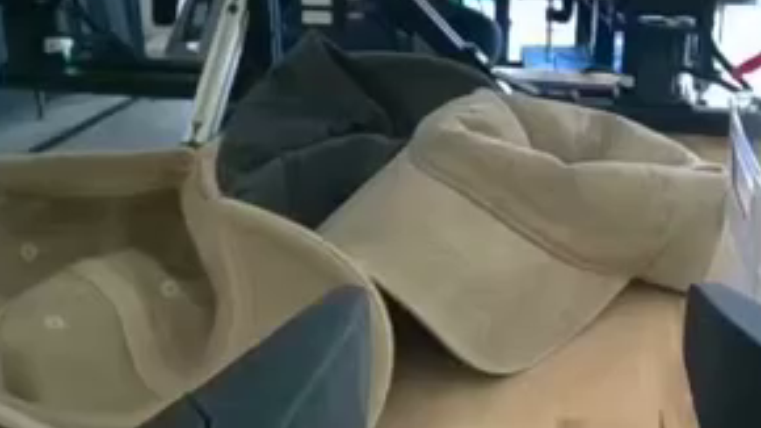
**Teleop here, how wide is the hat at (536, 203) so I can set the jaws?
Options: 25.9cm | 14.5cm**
14.5cm

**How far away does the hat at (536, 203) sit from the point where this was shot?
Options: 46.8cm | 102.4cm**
46.8cm

